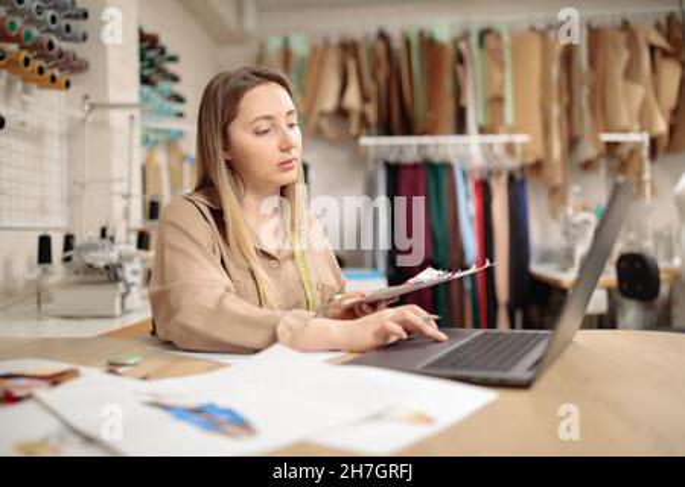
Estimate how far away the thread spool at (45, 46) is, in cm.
157.9
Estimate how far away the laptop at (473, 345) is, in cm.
61.2
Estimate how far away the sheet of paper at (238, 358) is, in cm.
70.9
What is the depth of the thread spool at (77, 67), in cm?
179.2
